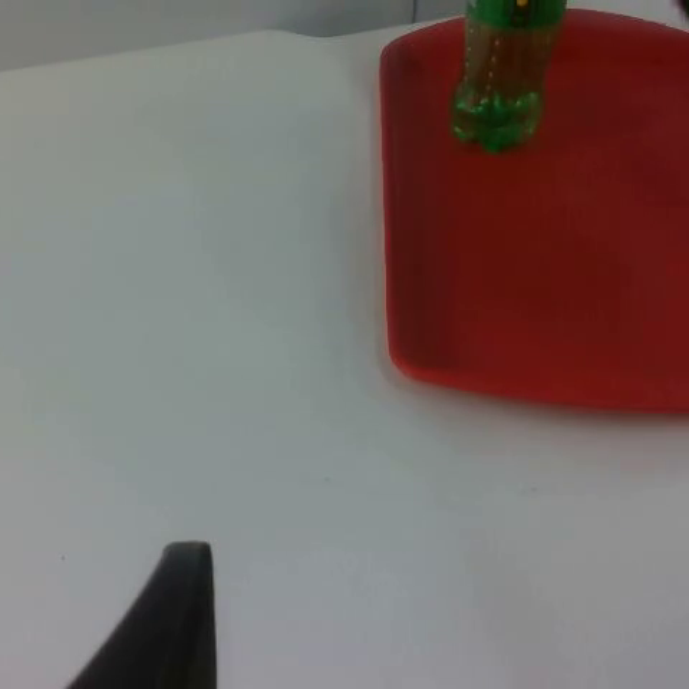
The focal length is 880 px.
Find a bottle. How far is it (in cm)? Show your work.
Location: (511, 35)
Opposite edges: (464, 66), (543, 78)
Size in the image = sqrt((543 - 464)**2 + (78 - 66)**2) = 80 px
Real size ~ 5.2 cm
Depth = focal length * real size / size in the image = 880 * 5.2 / 80 = 57.2 cm
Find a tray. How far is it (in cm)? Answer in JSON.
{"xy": [537, 259], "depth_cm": 55.2}
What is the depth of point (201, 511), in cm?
45.1
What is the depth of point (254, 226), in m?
0.587
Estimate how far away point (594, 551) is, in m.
0.427
